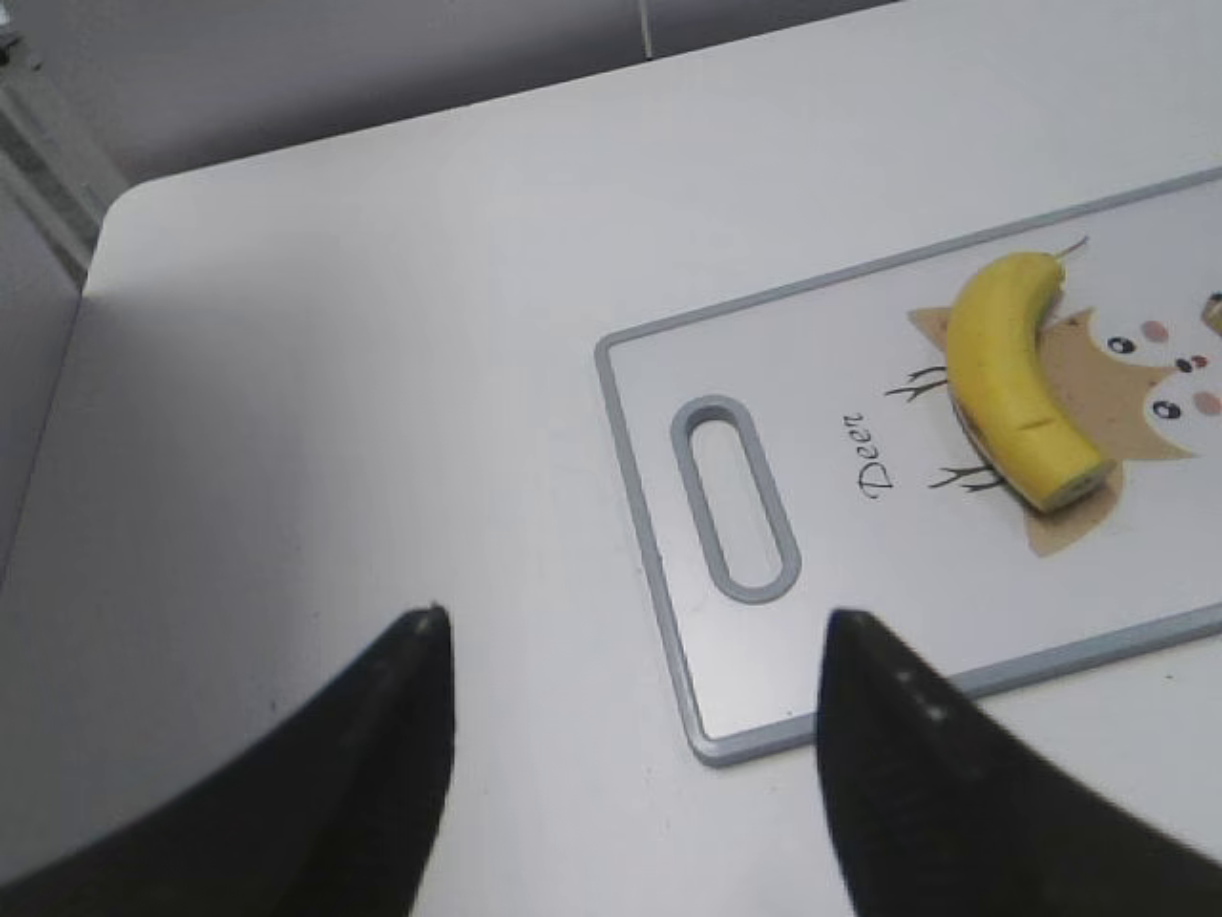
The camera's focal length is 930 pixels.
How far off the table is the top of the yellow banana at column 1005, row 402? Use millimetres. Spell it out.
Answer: thirty-six millimetres
